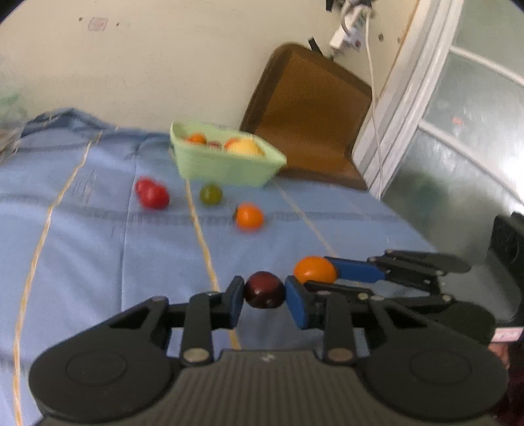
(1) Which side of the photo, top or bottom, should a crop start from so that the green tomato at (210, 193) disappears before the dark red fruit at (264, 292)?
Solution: top
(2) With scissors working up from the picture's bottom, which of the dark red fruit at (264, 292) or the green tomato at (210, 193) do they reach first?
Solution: the dark red fruit
